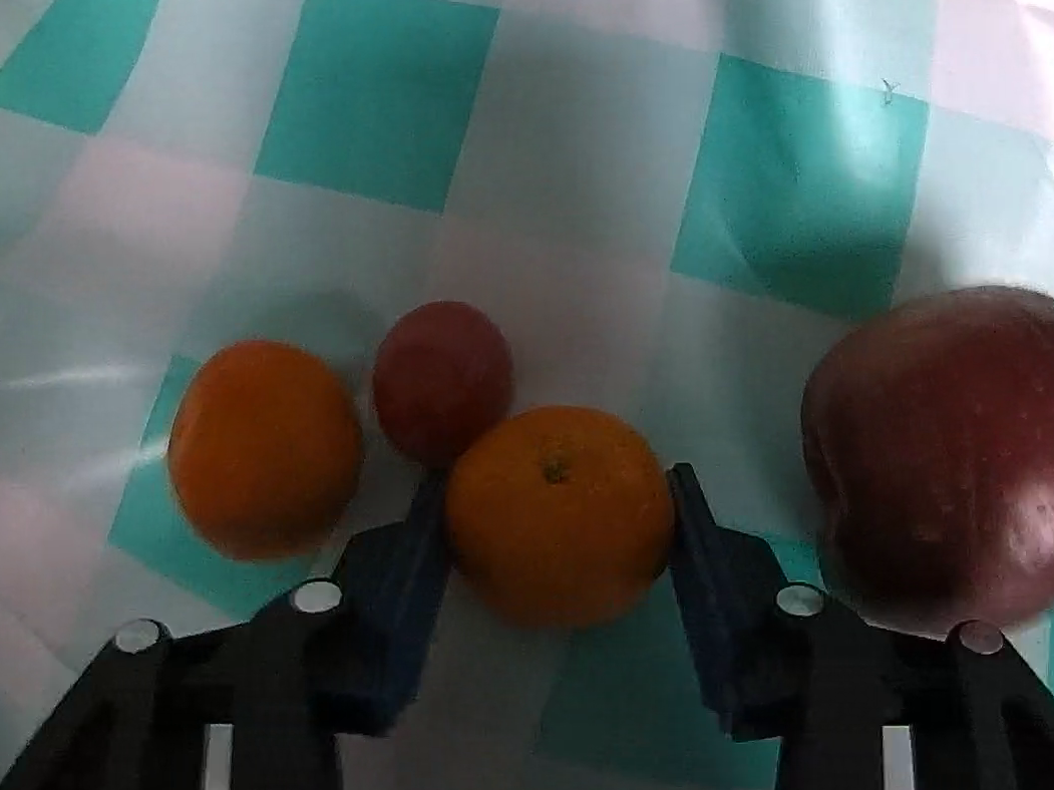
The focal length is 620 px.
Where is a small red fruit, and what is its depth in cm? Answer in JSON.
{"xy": [440, 382], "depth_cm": 12.0}
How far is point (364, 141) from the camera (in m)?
0.156
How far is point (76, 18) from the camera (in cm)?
14.7
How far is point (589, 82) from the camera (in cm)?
14.8
